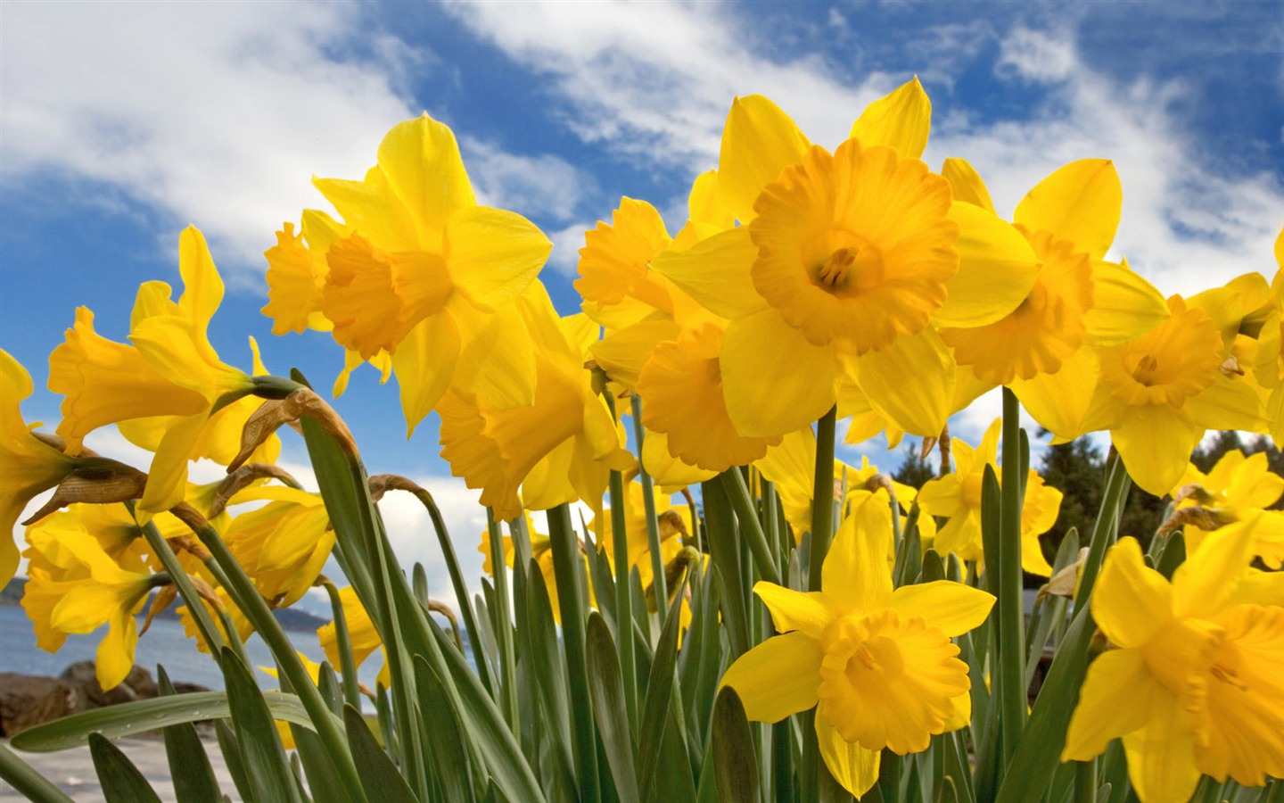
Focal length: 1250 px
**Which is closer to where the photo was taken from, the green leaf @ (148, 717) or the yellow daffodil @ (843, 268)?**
yellow daffodil

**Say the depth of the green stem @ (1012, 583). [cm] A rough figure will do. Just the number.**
42

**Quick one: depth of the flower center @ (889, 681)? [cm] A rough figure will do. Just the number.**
38

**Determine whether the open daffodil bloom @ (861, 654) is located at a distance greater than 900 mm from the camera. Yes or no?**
No.

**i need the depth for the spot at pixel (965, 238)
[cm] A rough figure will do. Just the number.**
34

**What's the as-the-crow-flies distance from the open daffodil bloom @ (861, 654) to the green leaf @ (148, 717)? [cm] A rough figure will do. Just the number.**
23

